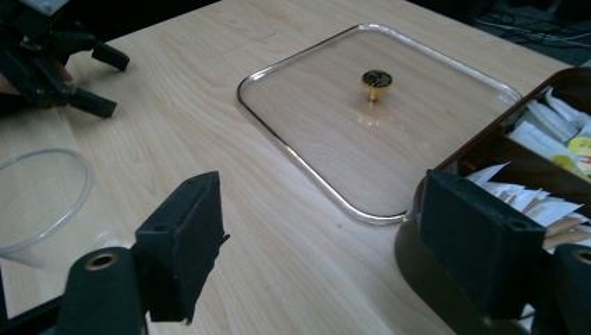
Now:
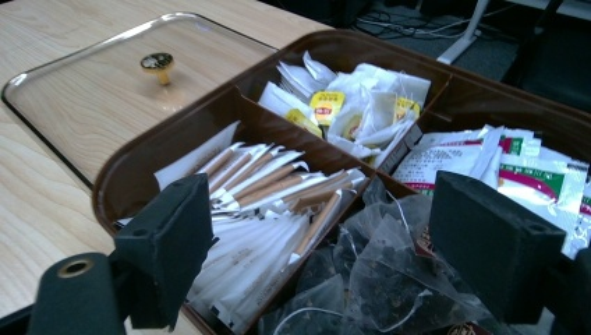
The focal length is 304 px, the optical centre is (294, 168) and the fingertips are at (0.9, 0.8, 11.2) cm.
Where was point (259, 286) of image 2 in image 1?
out of view
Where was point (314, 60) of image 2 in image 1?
[556, 98]
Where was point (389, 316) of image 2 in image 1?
out of view
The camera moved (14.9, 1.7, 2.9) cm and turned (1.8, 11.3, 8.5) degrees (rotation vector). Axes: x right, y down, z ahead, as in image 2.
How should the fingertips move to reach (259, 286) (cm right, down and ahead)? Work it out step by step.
Same point in image 1: out of view, so can't triangulate
Estimated depth ~ 14.3 cm
Right of the camera = (x - centre x) * depth / focal length = (259 - 294) * 14.3 / 304 = -1.6 cm
Down from the camera = (y - centre y) * depth / focal length = (286 - 168) * 14.3 / 304 = 5.6 cm
From the fingertips = (right, down, depth) - fingertips = (-1.6, 5.6, 14.3) - (0.9, 0.8, 11.2) = (-2.5, 4.8, 3.1) cm
If I closed now, would that point be between the fingertips? no
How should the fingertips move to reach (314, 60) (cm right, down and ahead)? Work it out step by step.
Same point in image 1: (556, 98)
Lens distortion: small
Corrected for the turn = (556, 98) rotated by (-1.8, -11.3, -8.5) degrees = (454, 87)
Parallax in x = 454 - 314 = 140 px
Pixels from centre = 454 - 294 = 160 px
Depth = (focal length * move right - pixels from centre * move ahead) / parallax = (304 * 14.9 - 160 * 2.9) / 140 = (4529.6 - 464) / 140 = 4065.6 / 140 = 29.0 cm
Right of the camera = (x - centre x) * depth / focal length = (314 - 294) * 29.0 / 304 = 1.9 cm
Down from the camera = (y - centre y) * depth / focal length = (60 - 168) * 29.0 / 304 = -10.3 cm
From the fingertips = (right, down, depth) - fingertips = (1.9, -10.3, 29.0) - (0.9, 0.8, 11.2) = (1.0, -11.1, 17.8) cm
If I closed now, would that point be between the fingertips? no
